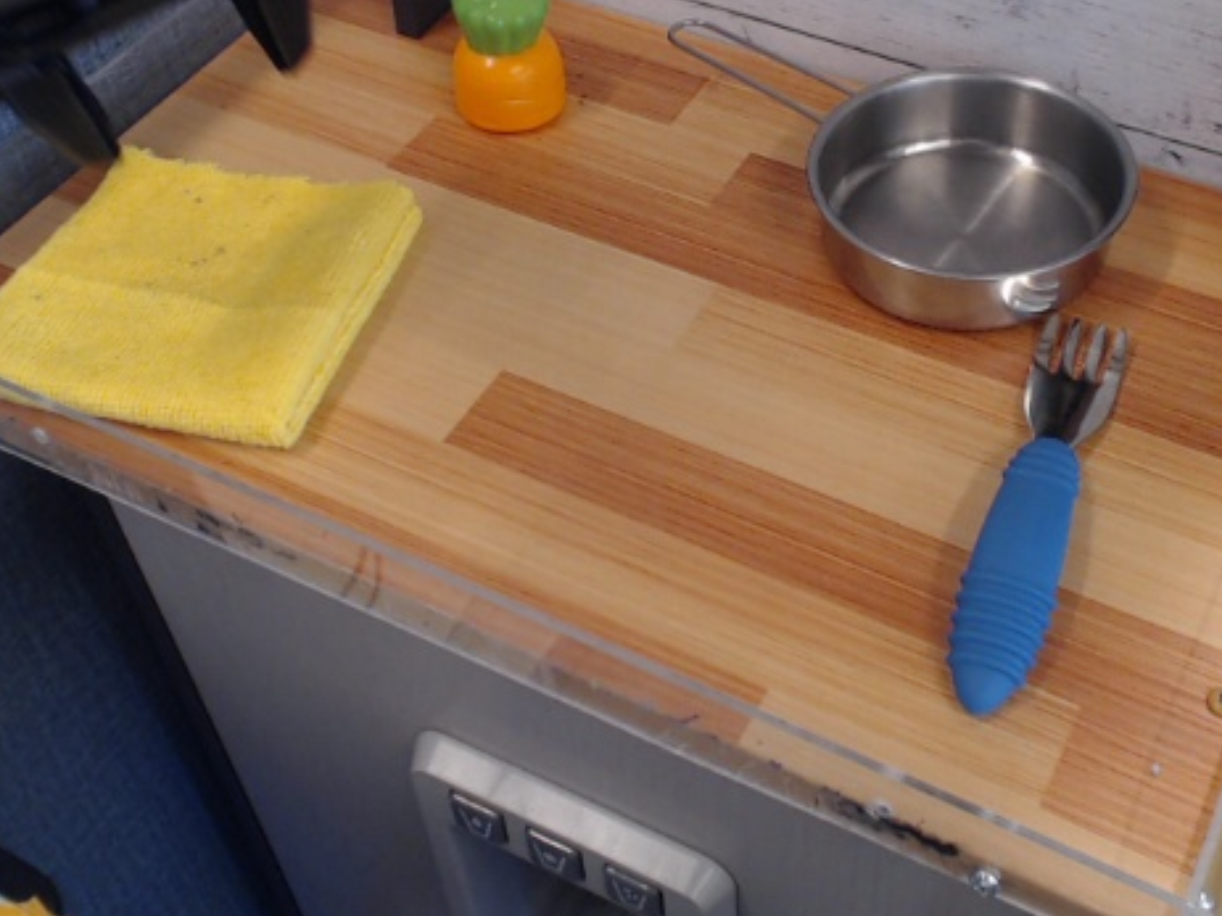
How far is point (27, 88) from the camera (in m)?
0.387
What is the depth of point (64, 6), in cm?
39.6
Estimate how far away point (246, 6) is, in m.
0.443
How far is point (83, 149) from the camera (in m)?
0.417
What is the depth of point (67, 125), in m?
0.405
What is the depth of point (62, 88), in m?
0.394
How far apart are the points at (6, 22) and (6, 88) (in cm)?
1.6
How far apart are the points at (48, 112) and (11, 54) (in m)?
0.018
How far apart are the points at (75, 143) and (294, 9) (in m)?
0.066
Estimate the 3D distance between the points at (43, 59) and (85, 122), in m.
0.024
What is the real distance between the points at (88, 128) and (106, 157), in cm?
1.5
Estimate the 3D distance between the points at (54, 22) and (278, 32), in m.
0.057
